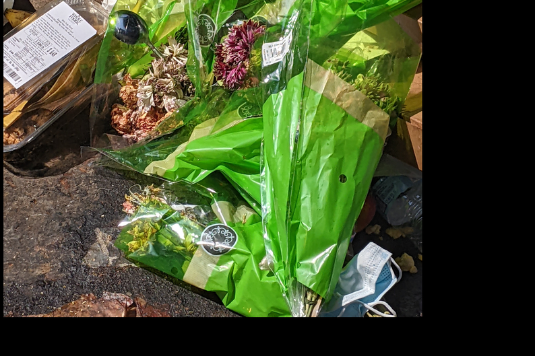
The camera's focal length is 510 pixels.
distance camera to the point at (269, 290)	77 centimeters.
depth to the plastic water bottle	82 centimeters.
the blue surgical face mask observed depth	75 centimeters.
